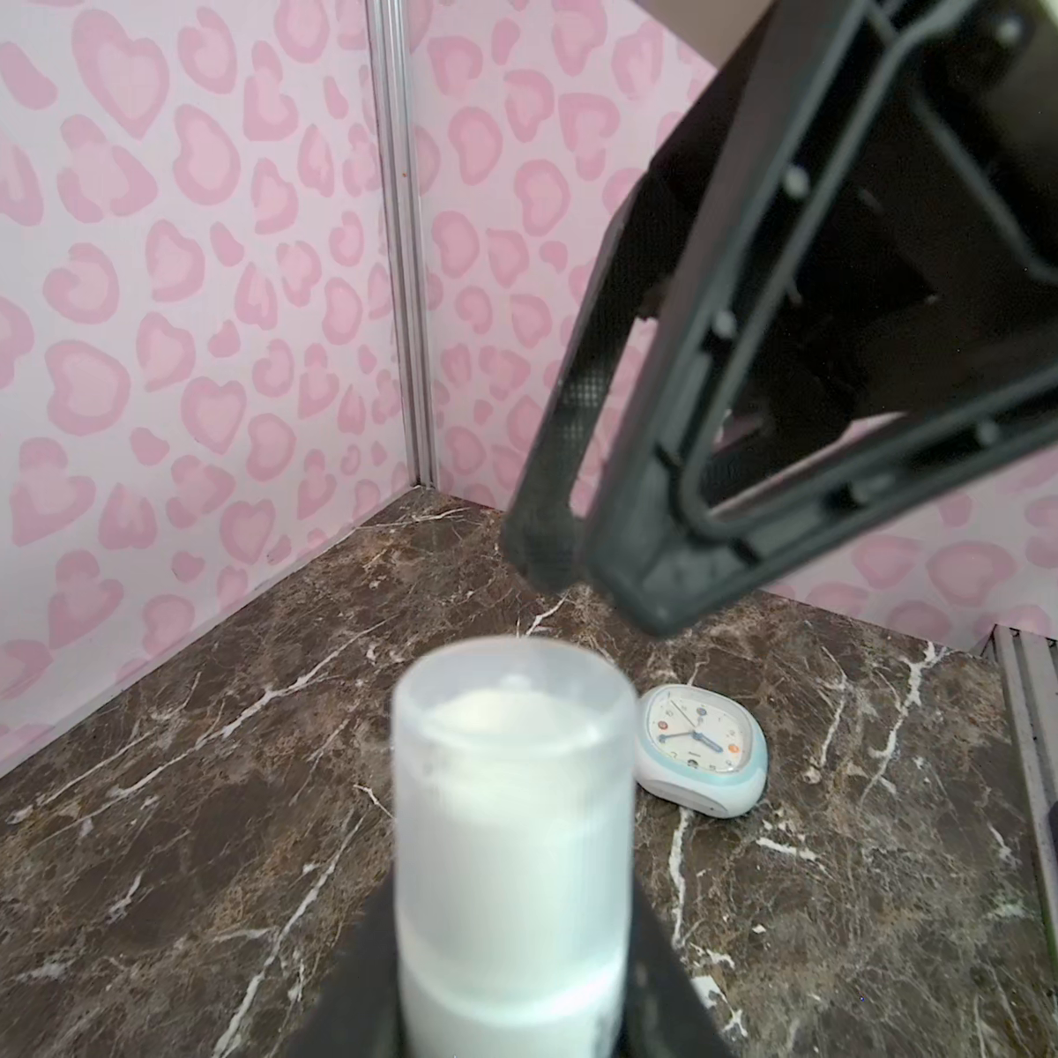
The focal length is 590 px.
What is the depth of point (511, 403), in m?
0.81
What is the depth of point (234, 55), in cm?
54.3
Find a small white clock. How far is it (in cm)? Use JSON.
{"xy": [702, 758], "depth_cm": 43.4}
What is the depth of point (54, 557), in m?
0.51
